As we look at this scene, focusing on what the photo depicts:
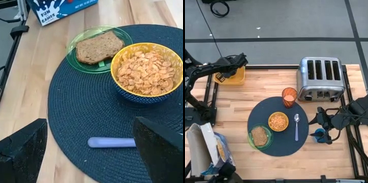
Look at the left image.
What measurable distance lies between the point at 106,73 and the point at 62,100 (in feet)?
0.368

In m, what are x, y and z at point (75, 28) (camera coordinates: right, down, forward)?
(-0.045, -0.181, 0.475)

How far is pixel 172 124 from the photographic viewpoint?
292 mm

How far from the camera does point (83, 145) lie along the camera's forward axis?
0.946ft

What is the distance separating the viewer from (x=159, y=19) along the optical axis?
17.54 inches

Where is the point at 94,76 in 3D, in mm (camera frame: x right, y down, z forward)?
(5, -33, 369)

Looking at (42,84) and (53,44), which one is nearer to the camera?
(42,84)

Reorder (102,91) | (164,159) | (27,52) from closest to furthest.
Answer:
(164,159), (102,91), (27,52)

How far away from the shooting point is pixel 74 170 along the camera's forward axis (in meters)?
0.269

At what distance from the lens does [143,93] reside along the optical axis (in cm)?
29.1

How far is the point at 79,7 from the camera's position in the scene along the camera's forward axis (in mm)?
509

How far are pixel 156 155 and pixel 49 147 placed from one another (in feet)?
0.804

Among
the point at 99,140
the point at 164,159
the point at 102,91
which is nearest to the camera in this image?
the point at 164,159

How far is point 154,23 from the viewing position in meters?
0.441

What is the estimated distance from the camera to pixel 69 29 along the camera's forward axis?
47.6 centimetres

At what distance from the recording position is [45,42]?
460 millimetres

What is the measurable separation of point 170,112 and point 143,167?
0.107 metres

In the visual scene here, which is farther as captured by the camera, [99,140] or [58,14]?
[58,14]

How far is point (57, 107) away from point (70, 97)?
34 millimetres

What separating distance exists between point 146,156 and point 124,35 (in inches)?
14.65

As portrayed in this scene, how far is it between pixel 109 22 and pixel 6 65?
0.305m

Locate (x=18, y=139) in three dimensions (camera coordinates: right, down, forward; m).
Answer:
(-0.031, 0.021, 0.069)

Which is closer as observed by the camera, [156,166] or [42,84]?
[156,166]
